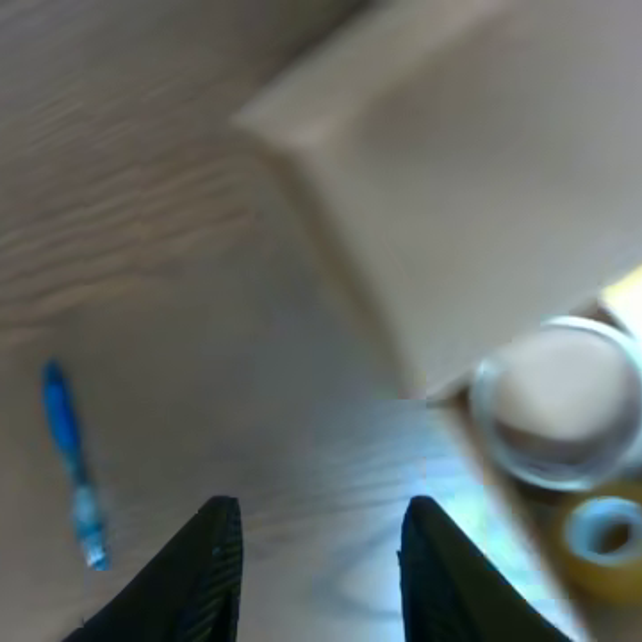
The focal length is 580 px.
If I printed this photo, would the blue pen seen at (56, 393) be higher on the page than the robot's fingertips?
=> yes
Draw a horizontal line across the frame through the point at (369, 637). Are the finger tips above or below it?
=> above
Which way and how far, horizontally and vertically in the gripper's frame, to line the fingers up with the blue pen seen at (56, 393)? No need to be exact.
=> 17 cm left, 13 cm down
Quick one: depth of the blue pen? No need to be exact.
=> 37 cm
